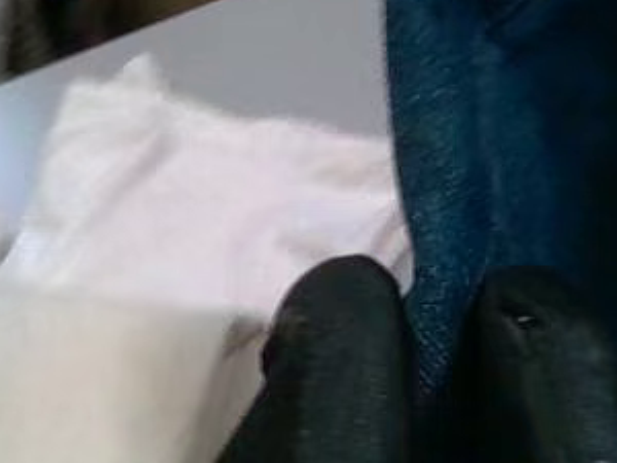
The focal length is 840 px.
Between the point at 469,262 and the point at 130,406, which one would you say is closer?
the point at 469,262

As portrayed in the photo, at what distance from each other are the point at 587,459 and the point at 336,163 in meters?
0.369

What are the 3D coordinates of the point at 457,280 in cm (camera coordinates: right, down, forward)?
(1.6, 0.5, 8.8)

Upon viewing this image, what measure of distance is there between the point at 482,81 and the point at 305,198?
295mm

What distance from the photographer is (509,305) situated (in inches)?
3.09

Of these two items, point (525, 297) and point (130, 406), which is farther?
point (130, 406)

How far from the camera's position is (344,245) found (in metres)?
0.364

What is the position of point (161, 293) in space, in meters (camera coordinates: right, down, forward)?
(-0.060, 0.025, 0.345)

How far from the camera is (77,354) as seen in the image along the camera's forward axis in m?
0.255

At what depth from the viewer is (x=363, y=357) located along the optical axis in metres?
0.072

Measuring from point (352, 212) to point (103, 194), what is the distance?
0.130 metres

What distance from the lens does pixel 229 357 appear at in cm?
26.2

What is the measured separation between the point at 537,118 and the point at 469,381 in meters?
0.042

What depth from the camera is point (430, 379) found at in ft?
0.272

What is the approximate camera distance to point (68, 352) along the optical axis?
0.256m

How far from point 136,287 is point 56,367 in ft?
0.332

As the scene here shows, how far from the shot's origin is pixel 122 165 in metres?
0.448

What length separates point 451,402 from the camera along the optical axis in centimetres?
8.3

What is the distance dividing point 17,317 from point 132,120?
240 mm

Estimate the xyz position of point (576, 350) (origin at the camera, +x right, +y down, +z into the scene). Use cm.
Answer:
(2.3, 1.0, 7.0)
